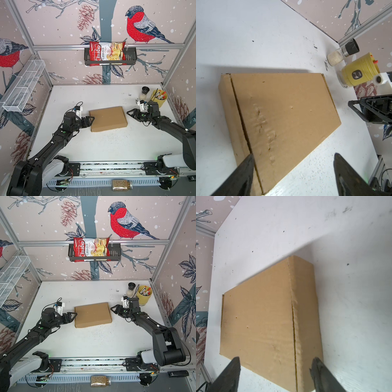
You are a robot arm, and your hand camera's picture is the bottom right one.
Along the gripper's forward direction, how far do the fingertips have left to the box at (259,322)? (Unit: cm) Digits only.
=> 10.2
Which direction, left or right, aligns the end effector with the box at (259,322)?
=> left
